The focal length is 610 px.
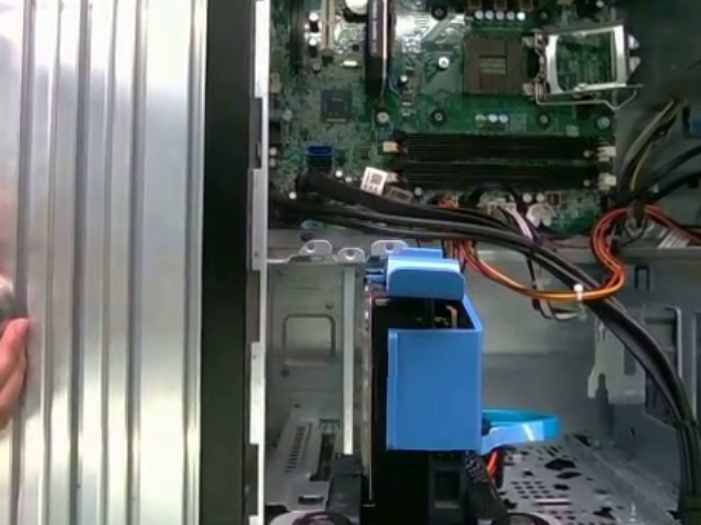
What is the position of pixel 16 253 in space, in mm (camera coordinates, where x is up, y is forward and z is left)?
(7, 439, 236)

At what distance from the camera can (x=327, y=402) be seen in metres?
0.435

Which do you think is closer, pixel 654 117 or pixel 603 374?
pixel 603 374

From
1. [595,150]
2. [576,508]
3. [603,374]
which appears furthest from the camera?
[595,150]

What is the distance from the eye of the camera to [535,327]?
0.440 m

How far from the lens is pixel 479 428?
127 millimetres

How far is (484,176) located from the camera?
1.359 ft

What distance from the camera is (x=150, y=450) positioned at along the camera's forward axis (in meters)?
0.440

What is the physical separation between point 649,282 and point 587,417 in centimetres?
12.1

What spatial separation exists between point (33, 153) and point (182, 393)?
20.1cm

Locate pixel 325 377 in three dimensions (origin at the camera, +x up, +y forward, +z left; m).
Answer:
(-0.081, 0.435, 0.017)

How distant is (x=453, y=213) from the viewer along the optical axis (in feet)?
1.170

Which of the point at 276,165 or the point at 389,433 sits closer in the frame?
the point at 389,433

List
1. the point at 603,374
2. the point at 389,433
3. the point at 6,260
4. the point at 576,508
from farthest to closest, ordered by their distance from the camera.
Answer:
the point at 6,260
the point at 603,374
the point at 576,508
the point at 389,433

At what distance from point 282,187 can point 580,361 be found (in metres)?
0.248

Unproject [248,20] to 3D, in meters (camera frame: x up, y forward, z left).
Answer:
(0.106, 0.264, 0.045)

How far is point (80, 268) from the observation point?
0.439m

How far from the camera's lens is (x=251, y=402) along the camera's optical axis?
0.271 m

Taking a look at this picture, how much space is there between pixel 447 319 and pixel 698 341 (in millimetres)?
245

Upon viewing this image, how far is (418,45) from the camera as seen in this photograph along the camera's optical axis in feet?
1.381

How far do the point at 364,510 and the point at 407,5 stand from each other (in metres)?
0.373

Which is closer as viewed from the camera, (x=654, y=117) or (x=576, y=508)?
(x=576, y=508)

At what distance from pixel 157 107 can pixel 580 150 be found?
0.986 feet
